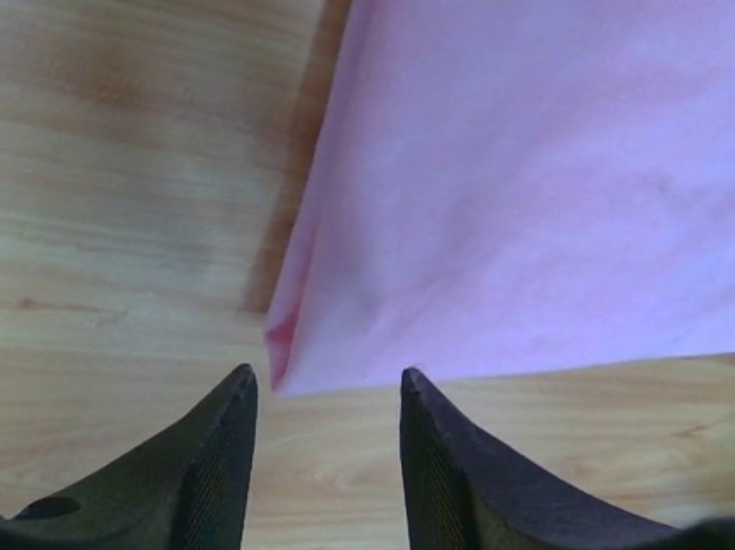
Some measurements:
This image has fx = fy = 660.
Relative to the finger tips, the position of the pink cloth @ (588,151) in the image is higher.
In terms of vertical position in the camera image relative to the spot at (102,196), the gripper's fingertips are further down.
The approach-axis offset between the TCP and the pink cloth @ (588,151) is 3.5 cm.
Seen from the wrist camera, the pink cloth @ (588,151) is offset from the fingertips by 5.7 cm to the right.
